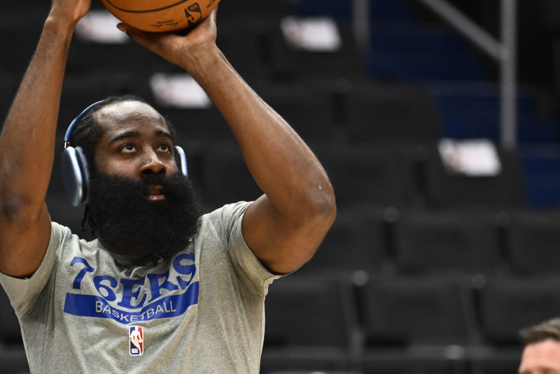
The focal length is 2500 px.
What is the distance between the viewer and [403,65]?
17.2 meters

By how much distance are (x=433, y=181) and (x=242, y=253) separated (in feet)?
31.4

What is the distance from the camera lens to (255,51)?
48.8ft

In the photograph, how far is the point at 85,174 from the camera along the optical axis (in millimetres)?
4364

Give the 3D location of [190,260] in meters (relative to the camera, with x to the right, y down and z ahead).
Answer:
(-0.15, 0.13, 4.24)

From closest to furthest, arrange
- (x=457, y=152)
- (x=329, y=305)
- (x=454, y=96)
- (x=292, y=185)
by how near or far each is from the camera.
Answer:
(x=292, y=185), (x=329, y=305), (x=457, y=152), (x=454, y=96)

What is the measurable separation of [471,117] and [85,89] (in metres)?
3.85

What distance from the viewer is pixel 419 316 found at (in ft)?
38.5

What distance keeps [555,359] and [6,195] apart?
3.04 metres

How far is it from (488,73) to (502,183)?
3279 millimetres

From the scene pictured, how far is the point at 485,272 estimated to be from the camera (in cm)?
1288

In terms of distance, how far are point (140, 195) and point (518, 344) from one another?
7.80 meters

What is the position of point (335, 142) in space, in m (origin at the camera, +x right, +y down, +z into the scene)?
(0.31, -0.25, 14.11)

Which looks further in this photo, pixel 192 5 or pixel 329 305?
pixel 329 305

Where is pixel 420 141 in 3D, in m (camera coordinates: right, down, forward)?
(0.82, -0.27, 14.63)

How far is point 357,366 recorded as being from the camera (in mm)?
10665

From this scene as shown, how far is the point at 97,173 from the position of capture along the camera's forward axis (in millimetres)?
4376

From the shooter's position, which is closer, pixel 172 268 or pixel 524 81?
pixel 172 268

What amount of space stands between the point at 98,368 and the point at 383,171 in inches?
378

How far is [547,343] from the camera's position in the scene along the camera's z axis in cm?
676

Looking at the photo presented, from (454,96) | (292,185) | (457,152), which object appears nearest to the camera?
(292,185)

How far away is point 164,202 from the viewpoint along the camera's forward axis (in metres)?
4.22

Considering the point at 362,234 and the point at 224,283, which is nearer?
the point at 224,283
